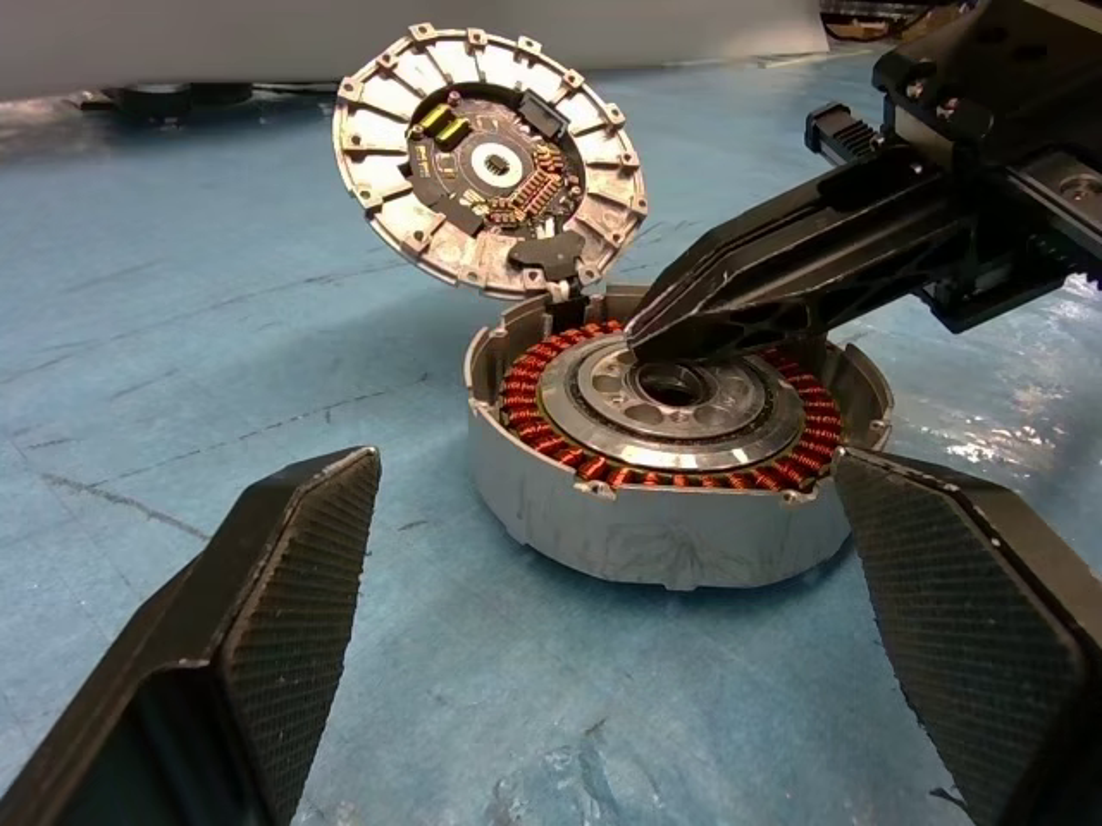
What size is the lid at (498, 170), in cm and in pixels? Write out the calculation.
Real size: about 8.4 cm
Edge pixels: (369, 63), (610, 264)
Apparent size = sqrt((610 - 369)^2 + (264 - 63)^2) = 314 px
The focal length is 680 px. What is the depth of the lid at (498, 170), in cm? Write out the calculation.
Distance from the camera = focal length * real size / apparent size = 680 * 8.4 / 314 = 18.2 cm
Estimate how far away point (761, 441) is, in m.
0.139
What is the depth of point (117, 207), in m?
0.316
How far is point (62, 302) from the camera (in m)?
0.233
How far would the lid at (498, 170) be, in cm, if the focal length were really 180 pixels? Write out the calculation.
Distance from the camera = focal length * real size / apparent size = 180 * 8.4 / 314 = 4.8 cm
